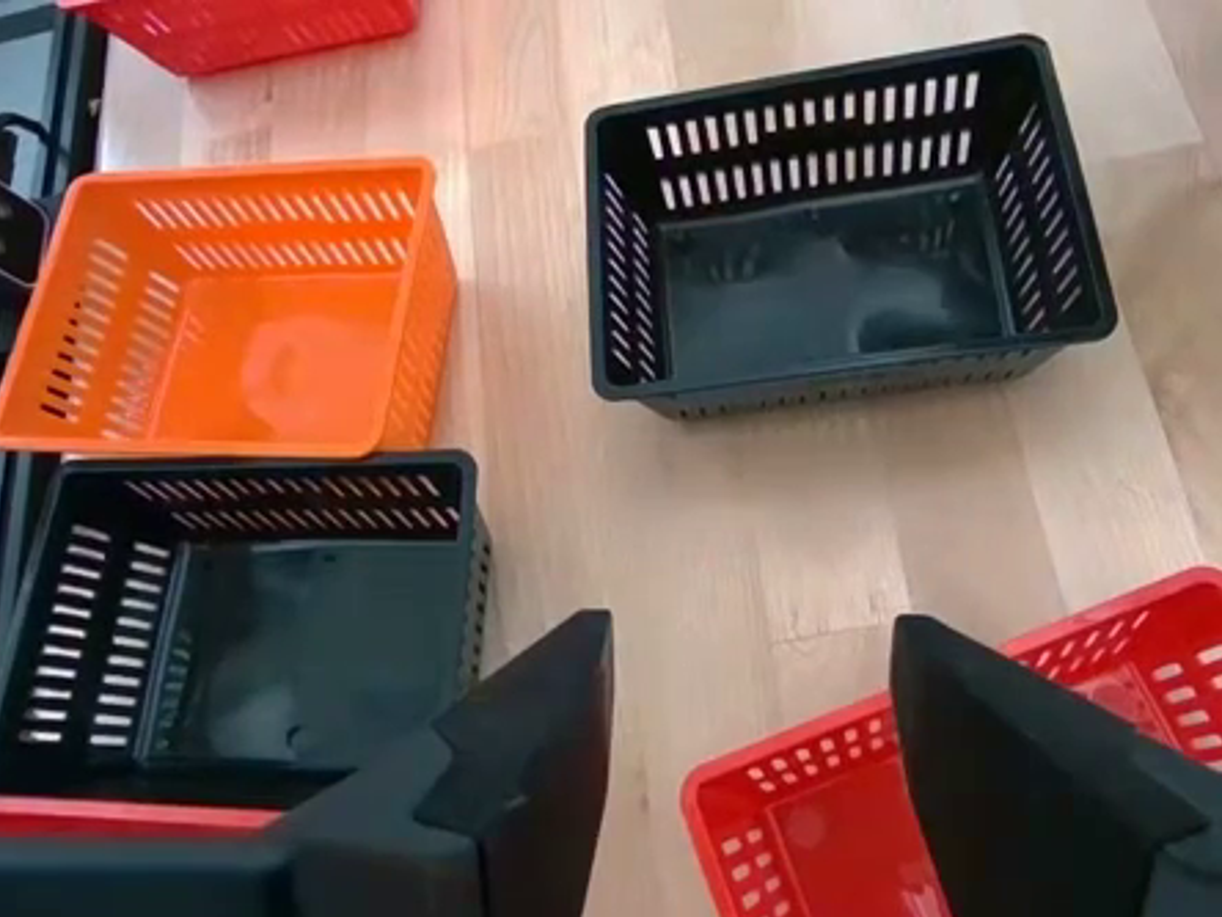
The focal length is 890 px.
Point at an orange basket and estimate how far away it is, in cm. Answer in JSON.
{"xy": [232, 334], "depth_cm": 38.7}
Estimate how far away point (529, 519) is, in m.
0.34
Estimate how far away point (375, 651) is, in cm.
33.2
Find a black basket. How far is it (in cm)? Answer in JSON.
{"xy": [246, 634], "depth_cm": 34.3}
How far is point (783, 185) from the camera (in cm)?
34.7
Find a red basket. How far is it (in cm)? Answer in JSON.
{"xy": [796, 808], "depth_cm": 29.0}
